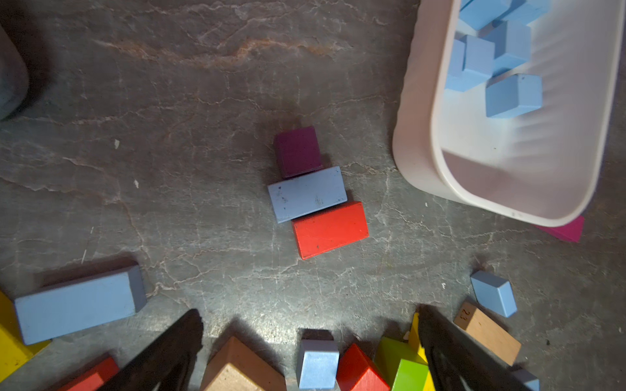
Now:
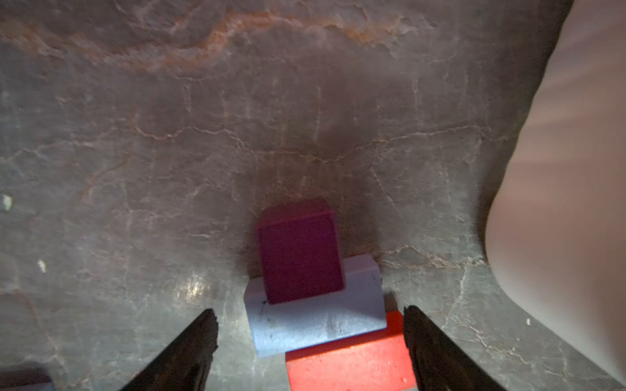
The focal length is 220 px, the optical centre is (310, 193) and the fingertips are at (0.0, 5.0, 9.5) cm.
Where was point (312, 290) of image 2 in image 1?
[308, 168]
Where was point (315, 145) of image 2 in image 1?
[298, 107]
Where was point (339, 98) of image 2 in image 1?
[309, 82]
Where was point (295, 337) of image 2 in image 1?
[298, 208]
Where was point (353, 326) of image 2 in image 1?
[330, 201]
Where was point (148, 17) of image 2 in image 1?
[204, 40]
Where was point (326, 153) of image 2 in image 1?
[304, 111]
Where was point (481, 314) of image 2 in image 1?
[400, 201]
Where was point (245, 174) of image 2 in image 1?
[261, 123]
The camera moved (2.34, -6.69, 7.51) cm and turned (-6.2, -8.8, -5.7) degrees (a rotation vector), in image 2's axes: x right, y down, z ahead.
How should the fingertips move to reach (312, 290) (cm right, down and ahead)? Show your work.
Same point in image 1: (308, 168)
Lens distortion: small
With the camera's turn undone = (308, 168) rotated by (6.2, 8.8, 5.7) degrees = (346, 145)
Shift in y = 145 − 290 = -145 px
Pixels from centre = 145 − 193 = -48 px
Depth = (focal length × move down − pixels from centre × move ahead) / shift = (220 × (-6.69) − (-48) × 7.51) / (-145) = (-1471.8 − (-360.48)) / (-145) = -1111.32 / (-145) = 7.7 cm
Right of the camera ≈ 0.1 cm
Down from the camera ≈ 3.1 cm
From the fingertips = (right, down, depth) − fingertips = (0.1, 3.1, 7.7) − (0.0, 5.0, 9.5) = (0.1, -1.9, -1.8) cm
If I closed now, would that point be between the fingertips? no
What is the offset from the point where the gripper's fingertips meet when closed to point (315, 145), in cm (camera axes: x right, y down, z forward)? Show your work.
Same point in image 1: (298, 107)
Lens distortion: small, but non-square pixels can throw off triangulation
Estimated depth ≈ 10.2 cm
Right of the camera = (x − centre x) × depth / focal length = (315 − 310) × 10.2 / 220 = 0.2 cm
Down from the camera = (y − centre y) × depth / focal length = (145 − 193) × 10.2 / 220 = -2.2 cm
From the fingertips = (right, down, depth) − fingertips = (0.2, -2.2, 10.2) − (0.0, 5.0, 9.5) = (0.2, -7.2, 0.7) cm
If I closed now, would that point be between the fingertips? no
